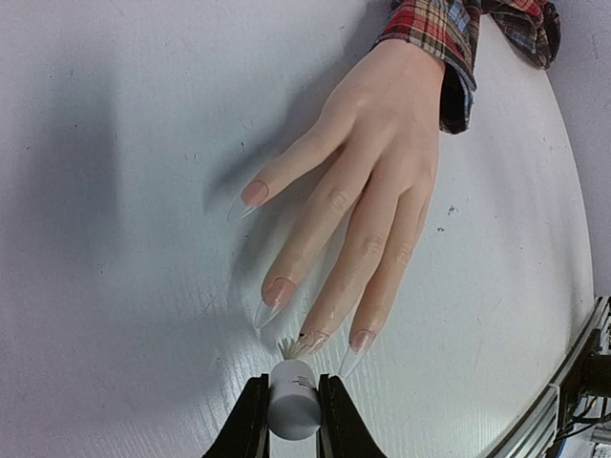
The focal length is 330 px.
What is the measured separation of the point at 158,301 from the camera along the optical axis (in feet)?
0.413

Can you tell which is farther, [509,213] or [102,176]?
[509,213]

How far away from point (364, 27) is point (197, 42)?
0.128 m

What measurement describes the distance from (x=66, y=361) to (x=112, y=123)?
0.346 ft

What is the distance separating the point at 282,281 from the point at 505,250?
226mm

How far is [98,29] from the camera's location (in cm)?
12.6

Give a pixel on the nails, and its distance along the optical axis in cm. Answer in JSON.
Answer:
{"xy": [313, 337], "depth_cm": 12.5}

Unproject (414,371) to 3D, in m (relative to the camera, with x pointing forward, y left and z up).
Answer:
(0.181, -0.074, -0.093)

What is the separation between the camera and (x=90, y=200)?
118 mm

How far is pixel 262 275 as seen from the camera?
5.82 inches

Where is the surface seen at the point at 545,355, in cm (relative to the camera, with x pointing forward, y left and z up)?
(27.7, -28.5, -15.1)

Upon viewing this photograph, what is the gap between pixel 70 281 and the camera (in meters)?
0.110

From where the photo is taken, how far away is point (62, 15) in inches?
4.58

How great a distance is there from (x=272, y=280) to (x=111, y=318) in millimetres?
70

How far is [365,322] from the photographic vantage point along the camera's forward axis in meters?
0.133

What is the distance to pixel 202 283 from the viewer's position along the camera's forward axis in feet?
0.444

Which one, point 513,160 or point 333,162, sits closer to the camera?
point 333,162

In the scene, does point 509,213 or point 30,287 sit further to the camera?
point 509,213

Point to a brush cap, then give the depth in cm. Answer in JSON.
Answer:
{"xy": [293, 405], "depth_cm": 7.3}
